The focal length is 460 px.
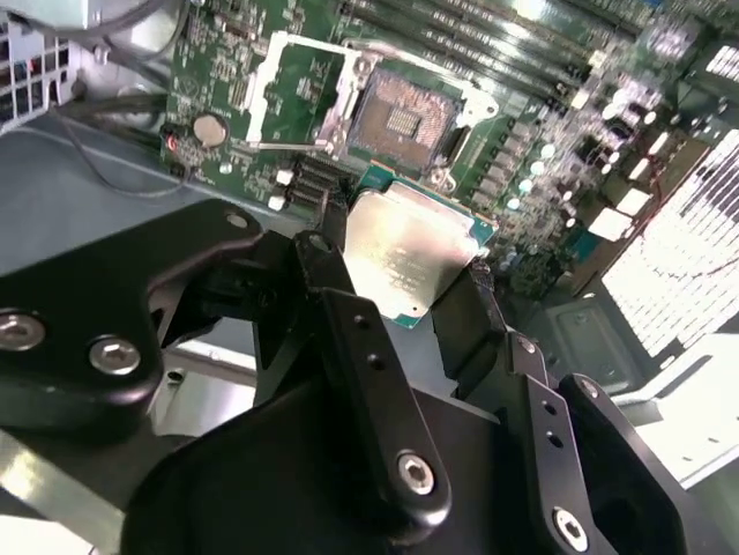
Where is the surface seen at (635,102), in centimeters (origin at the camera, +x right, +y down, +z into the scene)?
(16.4, -10.6, 27.8)

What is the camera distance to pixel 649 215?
284 millimetres

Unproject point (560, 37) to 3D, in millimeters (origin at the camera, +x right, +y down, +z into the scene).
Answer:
(110, -135, 257)

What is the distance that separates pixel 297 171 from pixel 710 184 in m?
0.245

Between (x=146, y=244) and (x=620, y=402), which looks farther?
(x=620, y=402)

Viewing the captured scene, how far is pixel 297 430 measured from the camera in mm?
69

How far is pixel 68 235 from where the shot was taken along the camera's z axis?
23.6 centimetres

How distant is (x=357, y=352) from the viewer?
0.260ft

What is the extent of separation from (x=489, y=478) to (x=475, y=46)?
251 millimetres

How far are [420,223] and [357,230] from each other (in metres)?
0.020

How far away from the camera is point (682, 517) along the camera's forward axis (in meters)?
0.083

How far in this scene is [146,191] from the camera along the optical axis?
28.9 cm

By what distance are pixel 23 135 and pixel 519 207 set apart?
32.9 centimetres

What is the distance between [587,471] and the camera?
0.336ft

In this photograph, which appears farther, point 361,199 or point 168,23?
point 168,23

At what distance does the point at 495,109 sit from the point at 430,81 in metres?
0.045

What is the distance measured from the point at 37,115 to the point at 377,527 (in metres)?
0.312

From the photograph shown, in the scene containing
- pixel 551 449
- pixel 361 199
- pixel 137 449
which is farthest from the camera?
pixel 361 199

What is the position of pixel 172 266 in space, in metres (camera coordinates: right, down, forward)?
(-0.035, -0.002, 0.083)

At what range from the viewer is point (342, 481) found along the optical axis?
6.5cm

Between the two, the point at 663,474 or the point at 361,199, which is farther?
the point at 361,199

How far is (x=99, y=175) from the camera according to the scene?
27.8 cm

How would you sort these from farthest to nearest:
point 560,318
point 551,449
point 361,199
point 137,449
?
point 560,318 > point 361,199 > point 551,449 > point 137,449
